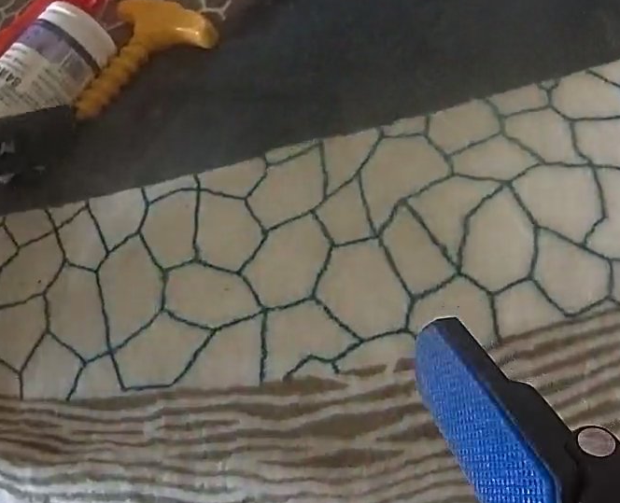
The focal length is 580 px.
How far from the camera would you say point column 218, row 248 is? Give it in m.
0.22 meters
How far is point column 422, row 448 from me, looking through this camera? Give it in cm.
17 centimeters
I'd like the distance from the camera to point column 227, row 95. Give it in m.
0.25 meters
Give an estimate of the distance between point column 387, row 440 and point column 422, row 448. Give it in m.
0.01 meters
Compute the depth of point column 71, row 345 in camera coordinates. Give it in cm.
22 centimeters
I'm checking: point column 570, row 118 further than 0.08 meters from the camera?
yep
